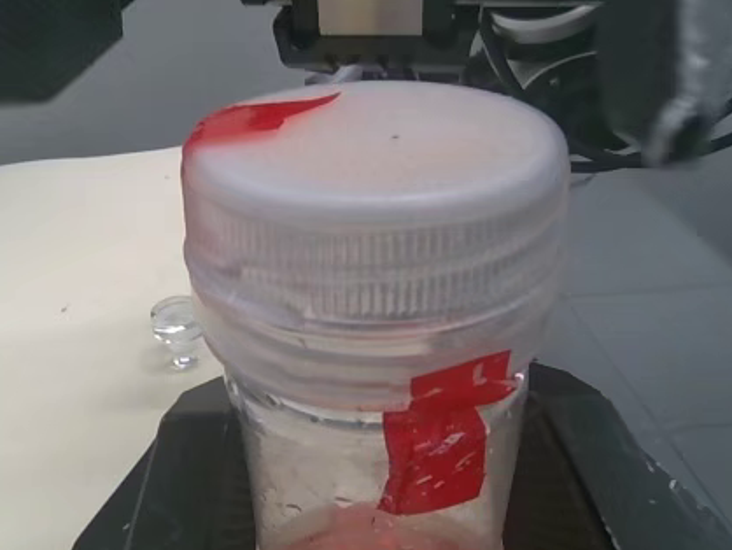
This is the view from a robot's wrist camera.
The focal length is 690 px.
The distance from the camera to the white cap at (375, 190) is 0.06 m.
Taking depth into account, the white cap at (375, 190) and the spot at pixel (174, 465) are 0.03 m apart.
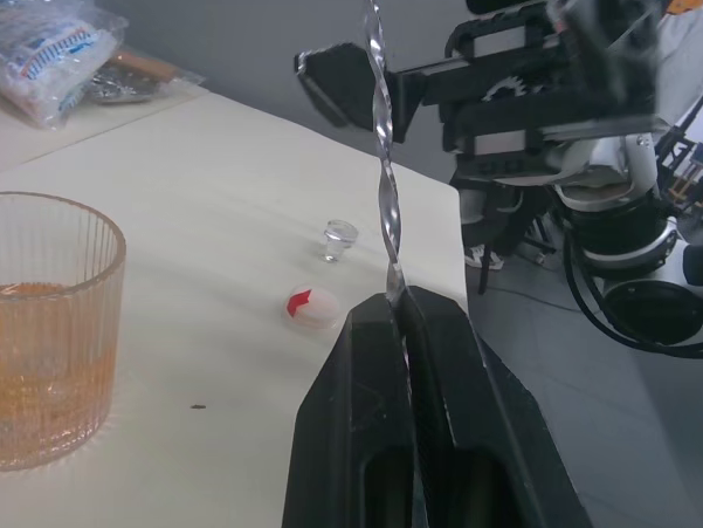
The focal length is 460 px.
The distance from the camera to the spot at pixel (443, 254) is 0.48 m.
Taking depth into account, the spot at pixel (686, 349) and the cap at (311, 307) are 0.25 m apart.
